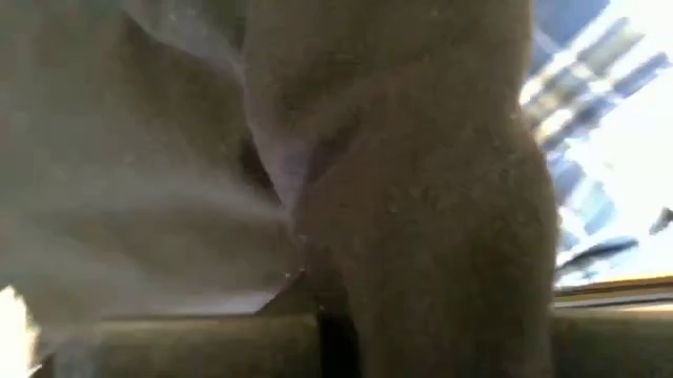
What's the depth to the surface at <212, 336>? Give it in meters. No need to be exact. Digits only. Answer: 0.04
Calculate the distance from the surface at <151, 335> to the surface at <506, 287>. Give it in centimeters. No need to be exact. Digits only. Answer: 5
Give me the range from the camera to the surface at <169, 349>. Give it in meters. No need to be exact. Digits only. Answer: 0.04
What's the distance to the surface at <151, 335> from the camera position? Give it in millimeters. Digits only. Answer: 36
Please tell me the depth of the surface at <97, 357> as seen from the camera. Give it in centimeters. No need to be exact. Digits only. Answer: 4
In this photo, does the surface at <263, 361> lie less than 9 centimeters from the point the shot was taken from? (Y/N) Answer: Y
